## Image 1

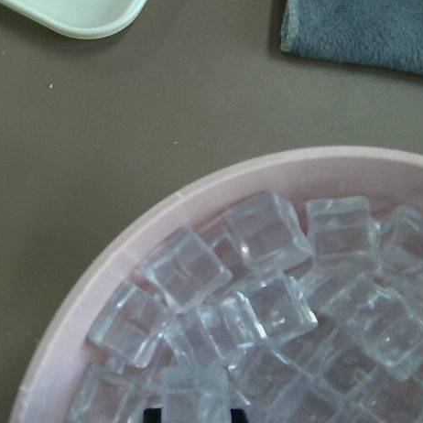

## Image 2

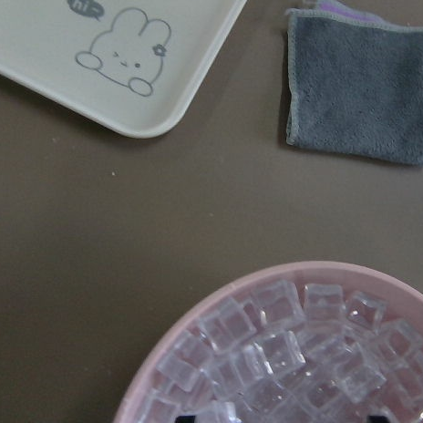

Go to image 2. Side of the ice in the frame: right.
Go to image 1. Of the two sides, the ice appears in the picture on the left.
